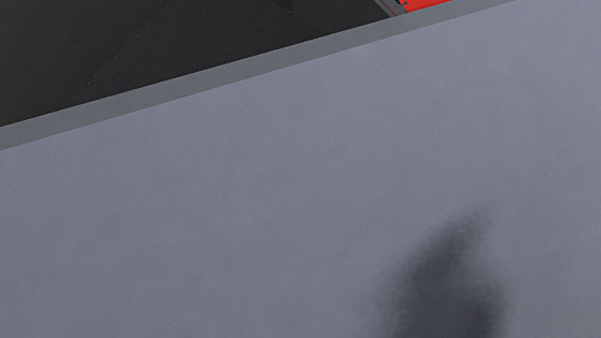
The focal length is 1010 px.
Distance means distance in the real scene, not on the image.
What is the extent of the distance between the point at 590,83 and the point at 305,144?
0.139 metres

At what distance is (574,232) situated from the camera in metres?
0.442

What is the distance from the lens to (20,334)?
29.0cm

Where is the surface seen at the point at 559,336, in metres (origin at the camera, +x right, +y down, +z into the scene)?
(0.119, 0.077, 0.473)

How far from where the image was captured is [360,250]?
363 millimetres

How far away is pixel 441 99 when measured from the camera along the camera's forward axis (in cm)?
35.5

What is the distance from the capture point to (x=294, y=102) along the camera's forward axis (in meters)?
0.315

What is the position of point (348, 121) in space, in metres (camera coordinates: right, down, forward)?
(0.016, -0.015, 0.332)

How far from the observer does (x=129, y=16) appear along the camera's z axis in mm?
600

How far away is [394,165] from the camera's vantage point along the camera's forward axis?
355mm

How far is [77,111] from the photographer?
28.1 centimetres

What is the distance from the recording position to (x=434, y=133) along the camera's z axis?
36.0 cm

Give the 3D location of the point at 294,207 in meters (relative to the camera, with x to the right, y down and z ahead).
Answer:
(-0.002, 0.013, 0.335)
